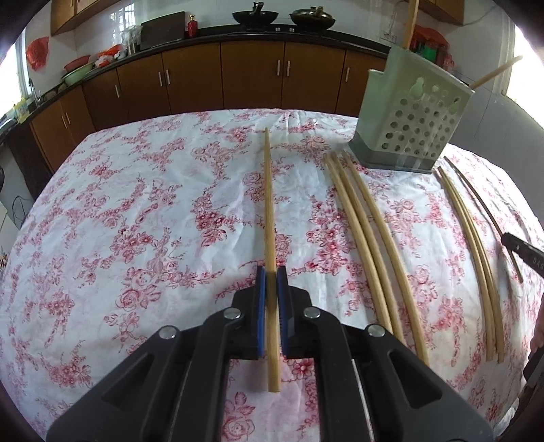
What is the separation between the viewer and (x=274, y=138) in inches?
9.47

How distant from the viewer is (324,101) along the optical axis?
1191 mm

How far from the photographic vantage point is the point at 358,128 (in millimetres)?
218

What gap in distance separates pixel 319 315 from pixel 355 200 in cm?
13.1

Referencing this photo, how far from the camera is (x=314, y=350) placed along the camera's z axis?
61 millimetres

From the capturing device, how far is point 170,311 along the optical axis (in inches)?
4.41

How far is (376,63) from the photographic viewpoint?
36.40 inches

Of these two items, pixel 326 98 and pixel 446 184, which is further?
pixel 326 98

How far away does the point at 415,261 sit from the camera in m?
0.141

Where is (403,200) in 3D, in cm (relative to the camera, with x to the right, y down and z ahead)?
(13.9, -2.3, 18.7)

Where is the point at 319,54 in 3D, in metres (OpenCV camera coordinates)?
(0.289, -1.004, 0.929)

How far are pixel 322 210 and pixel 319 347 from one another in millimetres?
127

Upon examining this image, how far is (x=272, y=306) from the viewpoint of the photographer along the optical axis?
112 mm

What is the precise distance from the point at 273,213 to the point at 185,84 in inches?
52.88

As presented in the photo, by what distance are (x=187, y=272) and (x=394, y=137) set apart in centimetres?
23.5

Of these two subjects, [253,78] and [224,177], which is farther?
[253,78]

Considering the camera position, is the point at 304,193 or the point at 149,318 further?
the point at 304,193

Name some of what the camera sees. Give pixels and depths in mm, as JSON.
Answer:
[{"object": "floral tablecloth", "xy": [136, 221], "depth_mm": 154}, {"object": "bamboo chopstick", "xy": [269, 204], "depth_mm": 168}, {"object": "pale green perforated utensil holder", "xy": [411, 119], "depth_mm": 164}]
